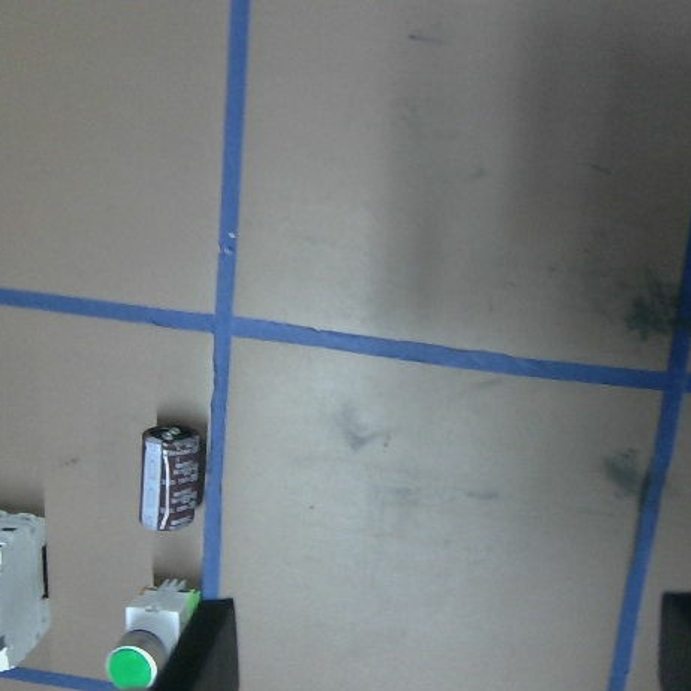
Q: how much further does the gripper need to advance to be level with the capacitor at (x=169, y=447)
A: I'd say 0.211 m.
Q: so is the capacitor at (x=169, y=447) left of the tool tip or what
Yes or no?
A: yes
